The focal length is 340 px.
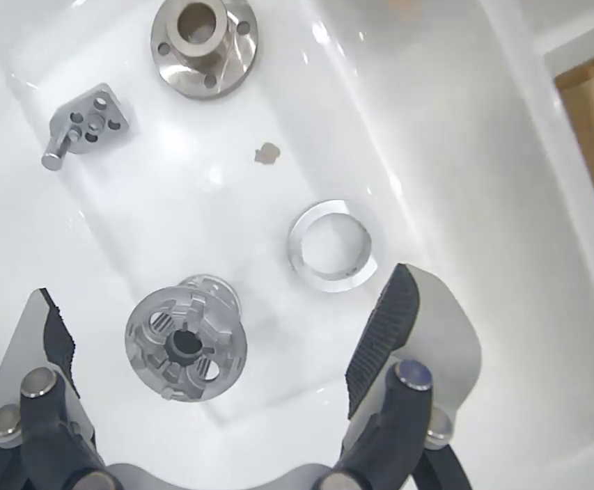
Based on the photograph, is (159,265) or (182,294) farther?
(159,265)

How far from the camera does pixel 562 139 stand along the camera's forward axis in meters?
0.19

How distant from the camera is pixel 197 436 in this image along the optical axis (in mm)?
219

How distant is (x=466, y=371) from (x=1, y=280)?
255 mm

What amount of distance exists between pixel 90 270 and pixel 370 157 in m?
0.18

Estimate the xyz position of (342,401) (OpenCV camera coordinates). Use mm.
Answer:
(28, 101, 221)

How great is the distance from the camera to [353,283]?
0.672 feet

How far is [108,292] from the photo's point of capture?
0.648ft

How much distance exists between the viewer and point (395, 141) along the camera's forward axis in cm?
19.8

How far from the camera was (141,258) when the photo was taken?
0.643 feet

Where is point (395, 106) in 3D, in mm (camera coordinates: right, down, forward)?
(54, -76, 195)

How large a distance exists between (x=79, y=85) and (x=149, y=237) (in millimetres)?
99

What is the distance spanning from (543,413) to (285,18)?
0.930 ft

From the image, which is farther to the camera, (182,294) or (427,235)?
(427,235)

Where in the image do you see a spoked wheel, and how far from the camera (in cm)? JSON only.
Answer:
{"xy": [184, 347], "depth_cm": 15.2}

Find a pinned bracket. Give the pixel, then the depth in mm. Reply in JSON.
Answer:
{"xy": [90, 120], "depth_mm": 169}

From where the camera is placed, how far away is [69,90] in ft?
0.58

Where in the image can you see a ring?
[331, 245]

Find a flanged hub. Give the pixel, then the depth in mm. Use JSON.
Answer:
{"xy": [203, 49], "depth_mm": 161}

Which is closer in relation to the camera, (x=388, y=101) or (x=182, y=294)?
(x=182, y=294)

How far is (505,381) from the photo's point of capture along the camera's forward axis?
22.6 centimetres
